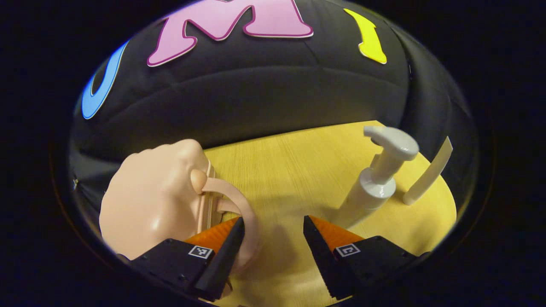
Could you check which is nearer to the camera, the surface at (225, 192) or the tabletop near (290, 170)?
The surface at (225, 192).
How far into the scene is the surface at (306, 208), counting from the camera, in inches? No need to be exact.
9 inches.
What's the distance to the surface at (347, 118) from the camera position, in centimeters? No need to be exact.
42 centimeters.
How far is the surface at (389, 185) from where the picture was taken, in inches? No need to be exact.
4 inches.
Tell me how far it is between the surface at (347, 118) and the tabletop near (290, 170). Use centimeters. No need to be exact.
30 centimeters.
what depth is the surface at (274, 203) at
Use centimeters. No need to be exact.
25 centimeters.
